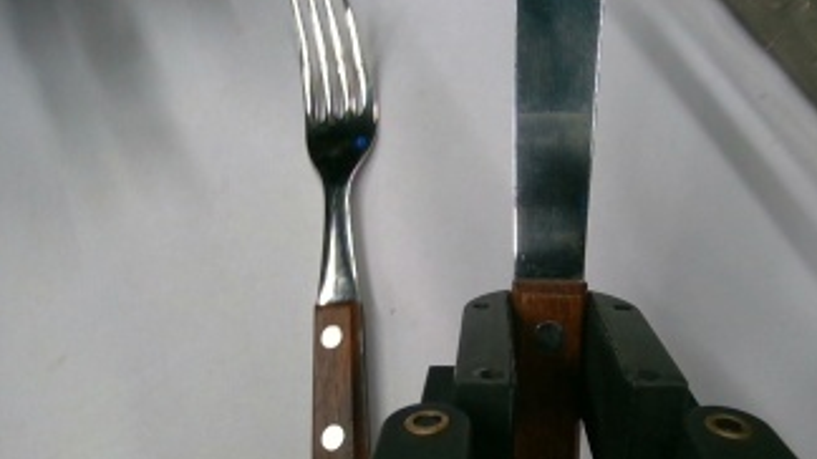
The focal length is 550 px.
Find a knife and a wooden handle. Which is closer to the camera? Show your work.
Knife: at (545, 253), depth ≈ 9.1 cm
Wooden handle: at (341, 417), depth ≈ 14.3 cm
Compare the depths: 9.1 < 14.3
Closer to the camera: knife
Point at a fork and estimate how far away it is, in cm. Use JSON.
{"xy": [336, 87], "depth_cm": 18.4}
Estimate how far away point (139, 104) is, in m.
0.196
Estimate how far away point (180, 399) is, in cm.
16.1
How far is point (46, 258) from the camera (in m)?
0.183
